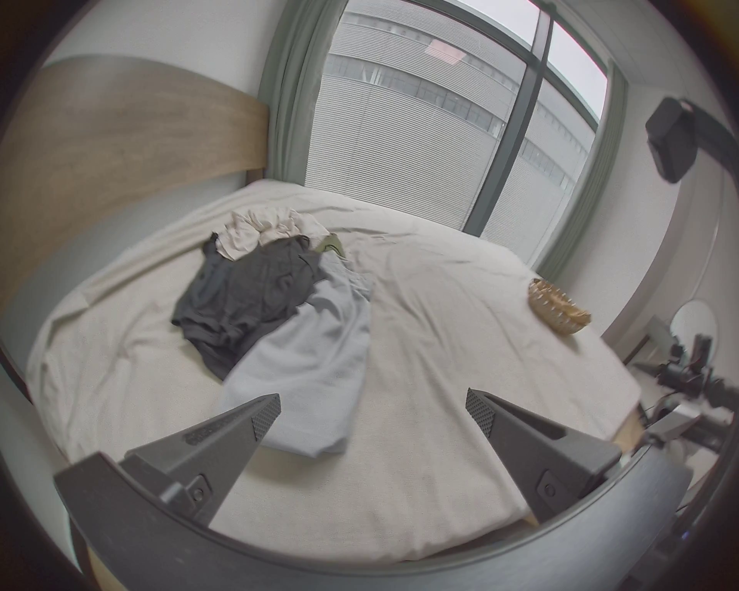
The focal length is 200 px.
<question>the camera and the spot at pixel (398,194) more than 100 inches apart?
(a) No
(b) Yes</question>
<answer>(a)</answer>
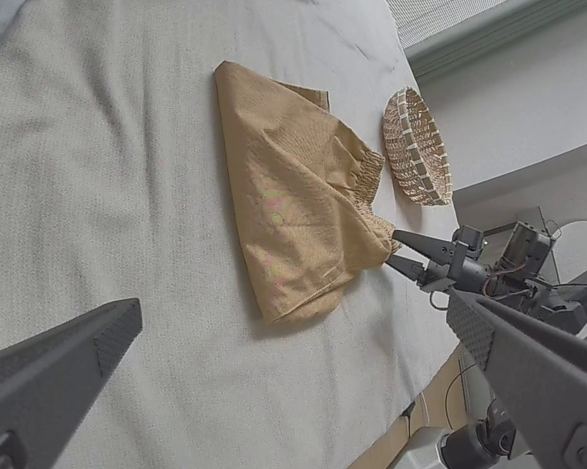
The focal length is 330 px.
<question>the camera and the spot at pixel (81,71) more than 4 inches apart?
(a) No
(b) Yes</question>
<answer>(b)</answer>
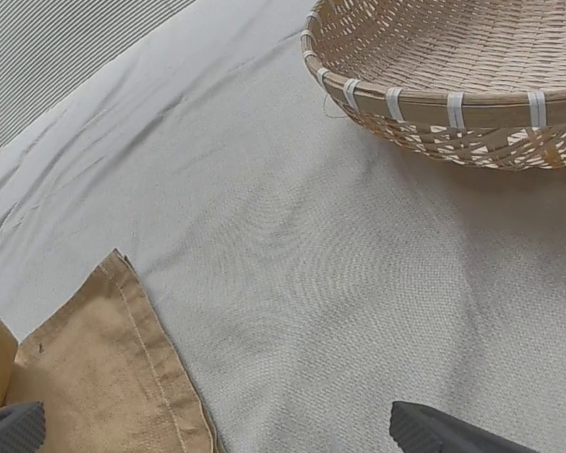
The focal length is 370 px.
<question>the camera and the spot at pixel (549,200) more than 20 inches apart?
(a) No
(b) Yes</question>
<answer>(a)</answer>
